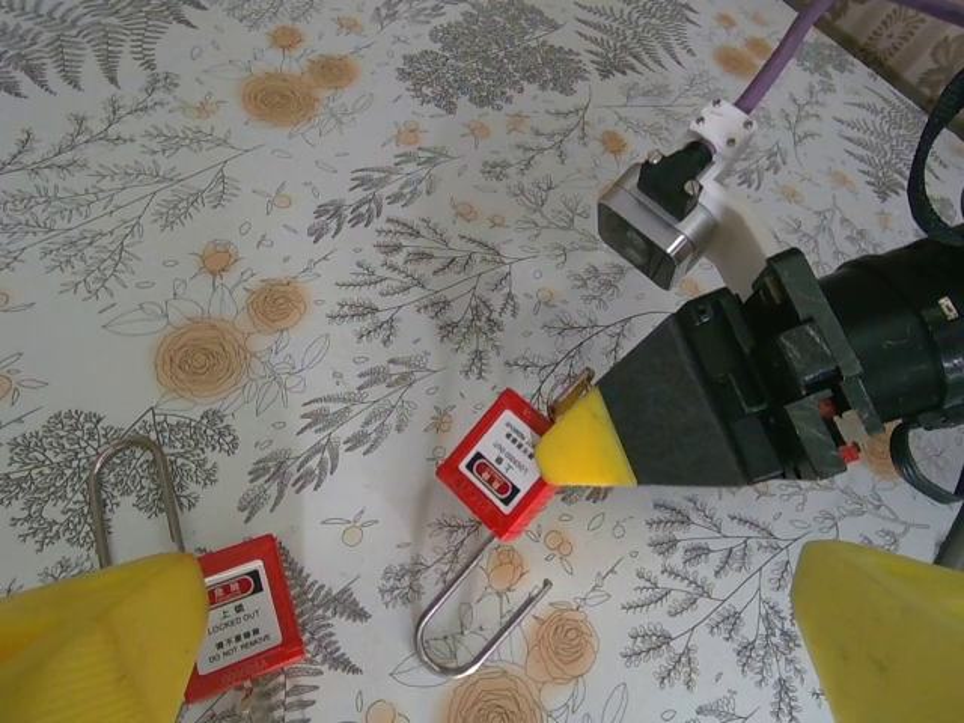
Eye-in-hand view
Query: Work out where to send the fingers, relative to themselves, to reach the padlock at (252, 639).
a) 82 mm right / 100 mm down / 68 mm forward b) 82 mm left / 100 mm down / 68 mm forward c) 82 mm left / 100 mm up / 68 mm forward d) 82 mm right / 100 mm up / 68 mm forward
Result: b
